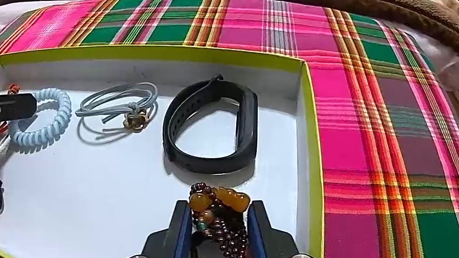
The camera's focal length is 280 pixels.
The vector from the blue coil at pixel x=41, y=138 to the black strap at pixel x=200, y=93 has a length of 11.4 cm.
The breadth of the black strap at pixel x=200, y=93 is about 5.2 cm.
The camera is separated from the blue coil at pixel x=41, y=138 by 16.1 cm.
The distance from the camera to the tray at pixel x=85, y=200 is 14.0 cm.
